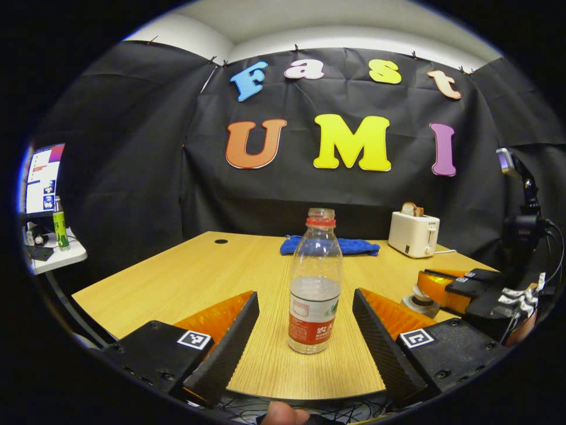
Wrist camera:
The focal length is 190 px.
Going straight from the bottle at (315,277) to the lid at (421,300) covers 6.5 inches.
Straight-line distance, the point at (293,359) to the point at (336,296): 4.5 inches.
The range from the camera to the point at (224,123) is 31.5 inches.
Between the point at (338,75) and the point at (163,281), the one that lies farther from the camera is the point at (338,75).
